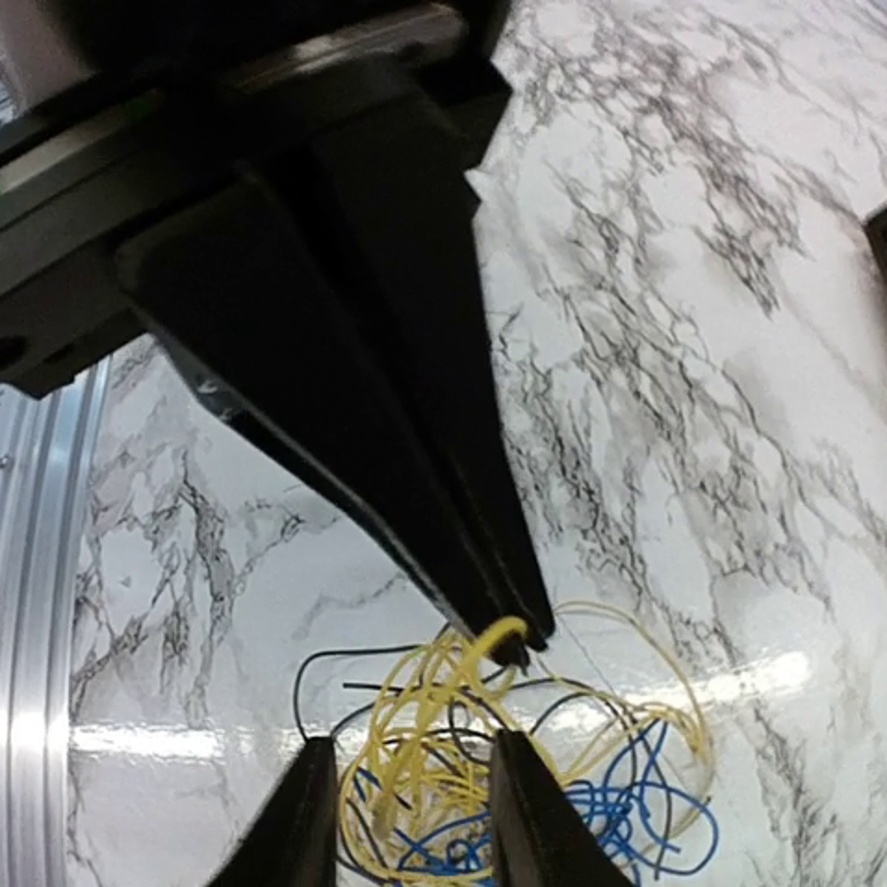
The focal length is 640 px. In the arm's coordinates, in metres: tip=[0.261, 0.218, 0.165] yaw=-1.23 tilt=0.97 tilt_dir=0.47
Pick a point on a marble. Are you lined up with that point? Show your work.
Marble: at (719, 449)
Spot straight below the gripper: (490, 762)
Gap right in the picture ~ 0.112 m
Gap up in the picture ~ 0.124 m
Picture right, in the arm's axes = (cos(yaw), sin(yaw)) = (cos(-1.23), sin(-1.23)) = (0.334, -0.942)
Picture up, in the arm's axes = (-sin(yaw), cos(yaw)) = (0.942, 0.334)
Move = gap right * picture right + gap up * picture up = 0.112 * (0.334, -0.942) + 0.124 * (0.942, 0.334) = (0.154, -0.064) m
New position = tip + move = (0.261, 0.218) + (0.154, -0.064) = (0.415, 0.154) m
Length of the move = sqrt(0.154**2 + (-0.064)**2) = 0.167 m
Lined up (within 0.02 m)? 0.167 >= 0.02, so no
